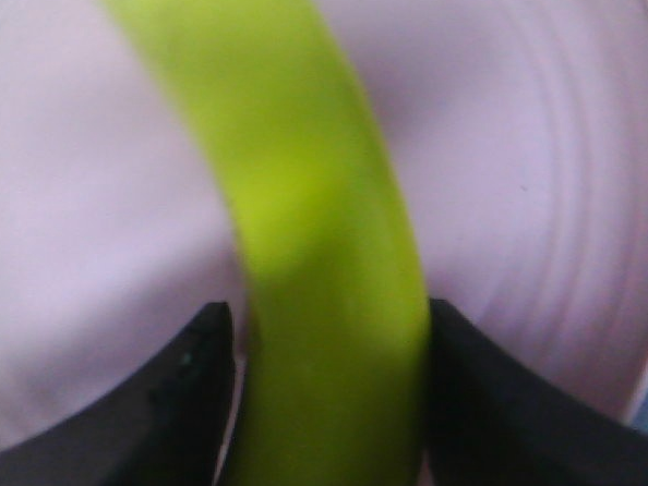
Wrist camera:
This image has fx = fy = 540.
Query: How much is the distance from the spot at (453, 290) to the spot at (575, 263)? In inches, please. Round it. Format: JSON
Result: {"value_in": 1}
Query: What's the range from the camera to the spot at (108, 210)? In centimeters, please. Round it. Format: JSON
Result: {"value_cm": 14}
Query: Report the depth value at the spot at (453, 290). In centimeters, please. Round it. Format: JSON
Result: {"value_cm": 14}
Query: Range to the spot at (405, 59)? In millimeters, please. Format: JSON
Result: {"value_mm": 140}
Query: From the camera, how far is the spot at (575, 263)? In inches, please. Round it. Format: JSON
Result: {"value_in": 5}
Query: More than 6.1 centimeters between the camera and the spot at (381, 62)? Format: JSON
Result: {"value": true}
